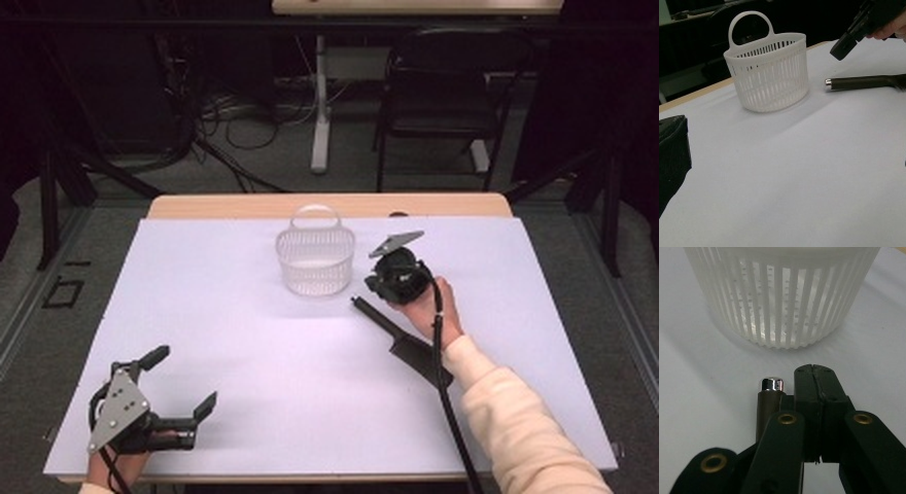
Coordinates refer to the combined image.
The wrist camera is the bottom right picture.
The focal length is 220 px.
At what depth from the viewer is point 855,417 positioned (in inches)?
2.83

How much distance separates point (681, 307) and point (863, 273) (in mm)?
152

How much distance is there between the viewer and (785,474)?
0.050m

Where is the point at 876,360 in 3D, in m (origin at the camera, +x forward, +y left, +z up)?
(0.174, -0.075, 0.008)

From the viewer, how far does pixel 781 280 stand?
0.350 ft

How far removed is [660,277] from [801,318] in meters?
0.158

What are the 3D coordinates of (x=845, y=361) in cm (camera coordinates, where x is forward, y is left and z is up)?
(17.4, -5.0, 0.7)

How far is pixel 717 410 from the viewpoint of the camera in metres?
0.157

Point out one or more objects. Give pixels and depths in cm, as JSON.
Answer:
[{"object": "basket", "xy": [781, 293], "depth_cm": 11.5}]

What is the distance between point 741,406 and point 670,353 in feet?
0.235

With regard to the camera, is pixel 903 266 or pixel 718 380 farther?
pixel 903 266

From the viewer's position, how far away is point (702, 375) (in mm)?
169

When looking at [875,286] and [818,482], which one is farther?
[875,286]

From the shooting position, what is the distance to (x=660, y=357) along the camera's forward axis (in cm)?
17.5

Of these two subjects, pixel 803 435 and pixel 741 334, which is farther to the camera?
pixel 741 334

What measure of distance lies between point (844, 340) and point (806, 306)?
2.81 inches

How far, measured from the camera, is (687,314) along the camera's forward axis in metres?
0.194

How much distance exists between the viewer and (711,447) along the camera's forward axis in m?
0.146
